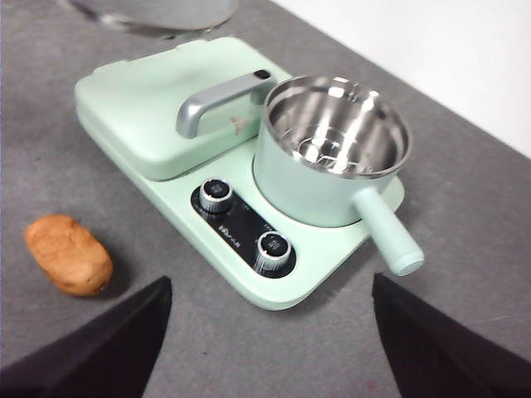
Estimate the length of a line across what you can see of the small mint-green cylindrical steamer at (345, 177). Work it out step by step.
True size: about 15.2 cm
Edges: (319, 226), (386, 102)
Apparent size = sqrt((386 - 319)^2 + (226 - 102)^2) = 141 px
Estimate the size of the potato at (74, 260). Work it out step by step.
True size: about 9.1 cm
Edges: (39, 218), (100, 291)
Apparent size = sqrt((100 - 39)^2 + (291 - 218)^2) = 95 px
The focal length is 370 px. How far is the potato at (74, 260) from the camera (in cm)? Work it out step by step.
Distance from the camera = focal length * true size / apparent size = 370 * 9.1 / 95 = 35.4 cm
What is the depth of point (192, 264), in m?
0.403
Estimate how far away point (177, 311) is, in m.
0.370
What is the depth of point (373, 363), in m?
0.375
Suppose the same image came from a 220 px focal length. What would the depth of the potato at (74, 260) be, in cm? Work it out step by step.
Distance from the camera = focal length * true size / apparent size = 220 * 9.1 / 95 = 21.1 cm
